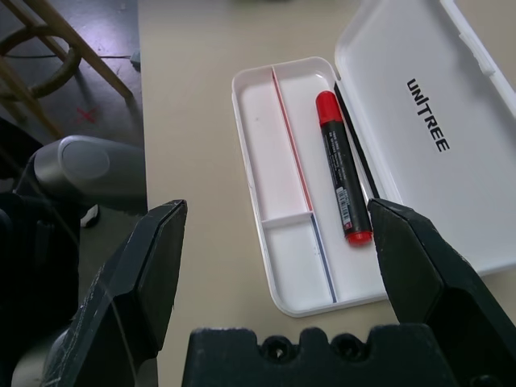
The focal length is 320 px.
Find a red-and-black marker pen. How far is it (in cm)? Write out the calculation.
Position in the image: (353, 214)
Edges: (331, 171), (354, 165)
Span in the image = √((354 − 331)² + (171 − 165)²) = 24 px
Actual span ≈ 1.7 cm
Depth = focal length × actual span ÷ span in the image = 320 × 1.7 ÷ 24 = 22.7 cm
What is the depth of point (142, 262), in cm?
8.6
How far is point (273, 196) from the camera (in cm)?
23.4
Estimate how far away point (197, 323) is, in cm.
21.0
